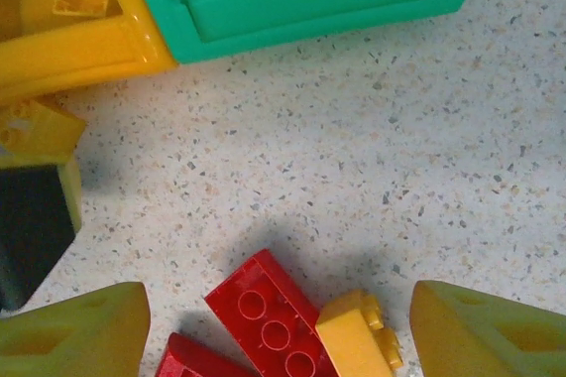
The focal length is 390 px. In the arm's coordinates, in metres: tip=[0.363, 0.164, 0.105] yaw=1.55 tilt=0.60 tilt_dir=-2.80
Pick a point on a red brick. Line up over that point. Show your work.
Red brick: at (272, 321)
Spot straight below the gripper: (325, 250)
Offset right in the image ≈ -0.020 m
Offset up in the image ≈ -0.028 m
Image right, in the arm's axes = (cos(yaw), sin(yaw)) = (cos(1.55), sin(1.55)) = (0.021, 1.000)
Image up, in the arm's axes = (-sin(yaw), cos(yaw)) = (-1.000, 0.021)
Move = offset right · image right + offset up · image up = -0.020 · (0.021, 1.000) + (-0.028) · (-1.000, 0.021) = (0.028, -0.021) m
New position = tip + move = (0.363, 0.164) + (0.028, -0.021) = (0.391, 0.143) m
Length of the move = √(0.028² + (-0.021)²) = 0.035 m
Lined up before the move (within 0.02 m)? 0.035 ≥ 0.02, so no
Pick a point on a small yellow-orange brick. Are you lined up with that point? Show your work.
Small yellow-orange brick: at (356, 344)
Spot straight below the gripper: (325, 250)
Offset right in the image ≈ 0.015 m
Offset up in the image ≈ -0.032 m
Image right, in the arm's axes = (cos(yaw), sin(yaw)) = (cos(1.55), sin(1.55)) = (0.021, 1.000)
Image up, in the arm's axes = (-sin(yaw), cos(yaw)) = (-1.000, 0.021)
Move = offset right · image right + offset up · image up = 0.015 · (0.021, 1.000) + (-0.032) · (-1.000, 0.021) = (0.032, 0.014) m
New position = tip + move = (0.363, 0.164) + (0.032, 0.014) = (0.395, 0.178) m
Length of the move = √(0.032² + 0.014²) = 0.035 m
Lined up (within 0.02 m)? 0.035 ≥ 0.02, so no
